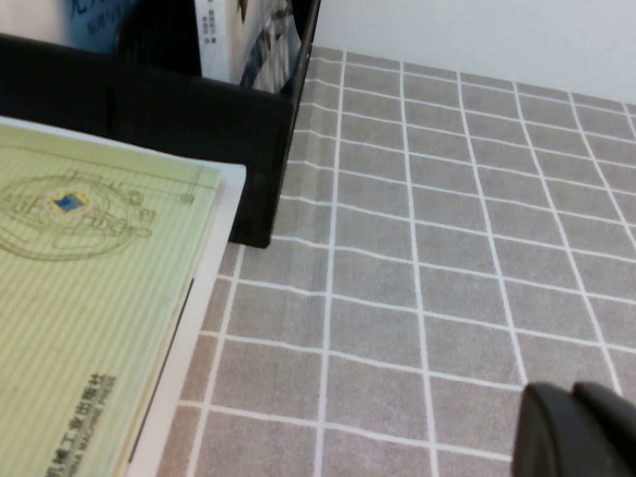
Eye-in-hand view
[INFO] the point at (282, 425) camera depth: 278 mm
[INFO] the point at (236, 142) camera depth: 319 mm
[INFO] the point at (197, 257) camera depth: 263 mm
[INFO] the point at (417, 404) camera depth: 301 mm
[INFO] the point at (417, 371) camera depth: 316 mm
